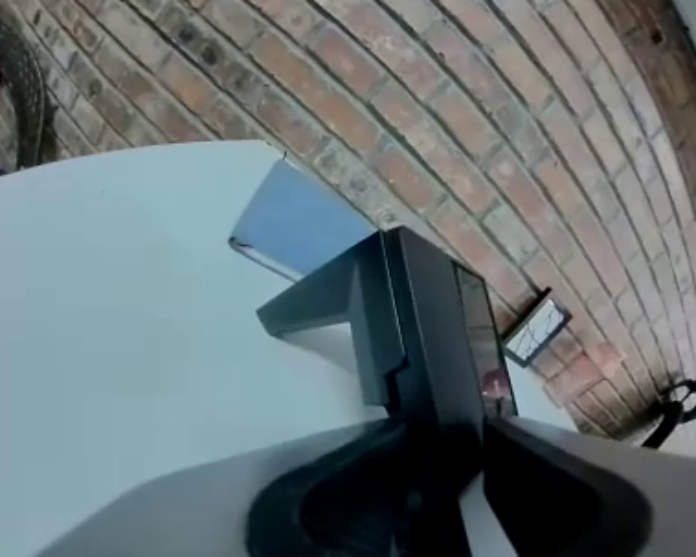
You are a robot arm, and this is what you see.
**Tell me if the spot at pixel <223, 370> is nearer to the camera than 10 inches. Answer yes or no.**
Yes.

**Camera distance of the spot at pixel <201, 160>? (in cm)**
It's about 24.4 centimetres away.

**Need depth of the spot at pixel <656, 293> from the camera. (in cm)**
Maybe 37.6 centimetres.

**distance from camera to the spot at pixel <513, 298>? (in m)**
Its depth is about 0.440 metres.

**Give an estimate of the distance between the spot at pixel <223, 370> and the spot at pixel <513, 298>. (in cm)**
About 47.2 centimetres.

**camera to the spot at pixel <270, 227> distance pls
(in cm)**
About 23.8 centimetres from the camera.

